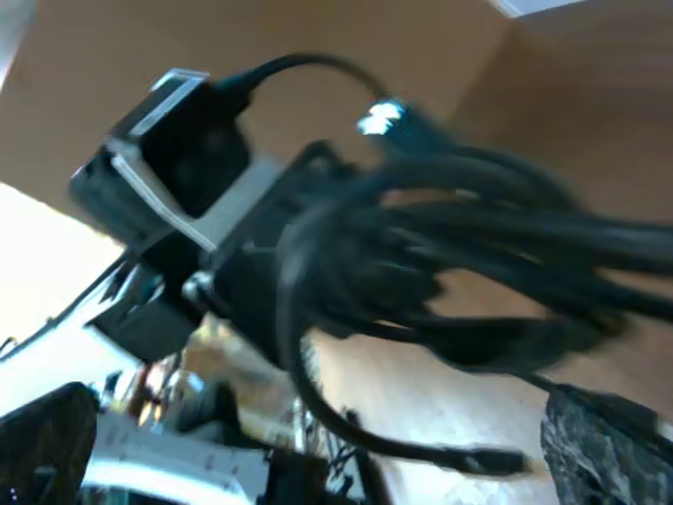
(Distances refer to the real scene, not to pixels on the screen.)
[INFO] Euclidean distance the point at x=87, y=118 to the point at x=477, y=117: 73.9 cm.
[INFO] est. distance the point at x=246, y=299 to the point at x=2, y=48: 259.1 cm.
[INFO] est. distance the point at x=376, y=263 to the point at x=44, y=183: 93.8 cm.
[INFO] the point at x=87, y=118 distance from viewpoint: 84.4 cm.
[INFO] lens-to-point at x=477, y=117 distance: 86.3 cm.
